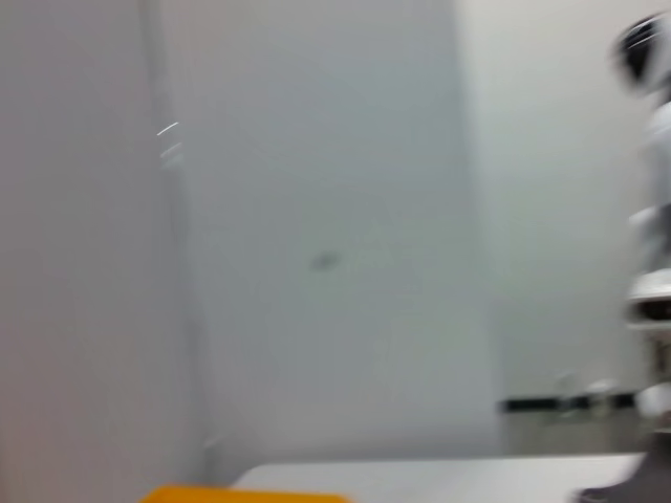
Estimate the camera's range to the spot at <27, 51>.
1) 18 centimetres
2) 57 centimetres
3) 10 centimetres
4) 32 centimetres
-> 2)
does the spot at <346, 346> exceed 40 centimetres in distance from the camera
1) No
2) Yes
-> 2)
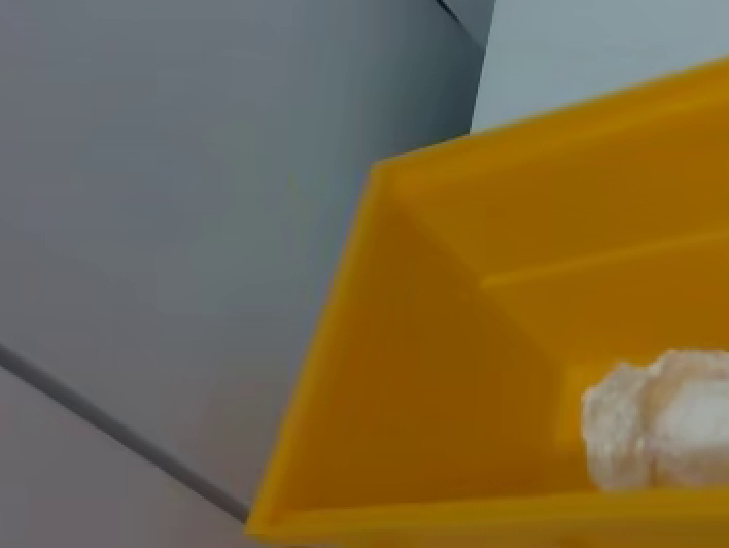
Estimate the camera's range to the spot at <44, 291>.
1) 41 centimetres
2) 10 centimetres
3) 20 centimetres
4) 83 centimetres
-> 1)
does the spot at <390, 476> exceed 70 centimetres in distance from the camera
1) No
2) Yes
-> 1)
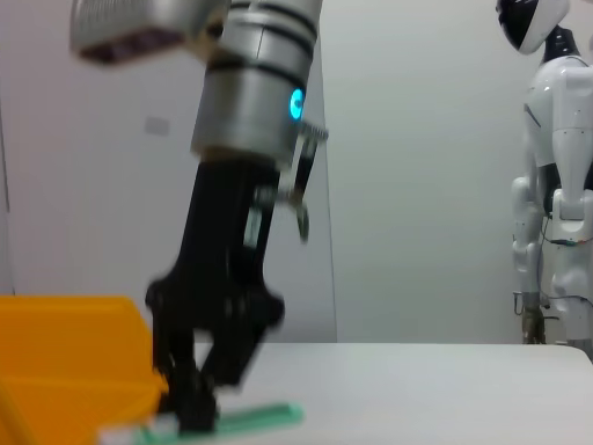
Estimate the camera's range to the trash can at <34, 381>.
1) 83 centimetres
2) 137 centimetres
3) 51 centimetres
4) 225 centimetres
-> 3)
does the spot at <334, 67> exceed 200 centimetres in distance from the camera
1) No
2) Yes
-> 2)
